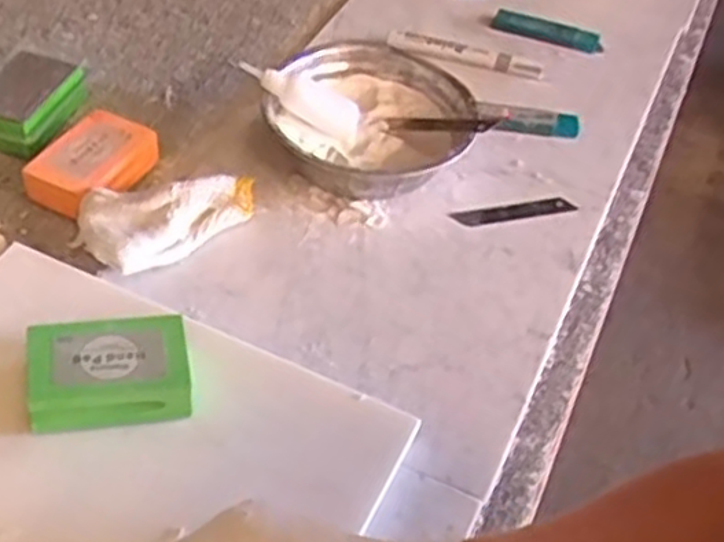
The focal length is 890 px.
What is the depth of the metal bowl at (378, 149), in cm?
70.7
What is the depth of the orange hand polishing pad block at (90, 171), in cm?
68.7
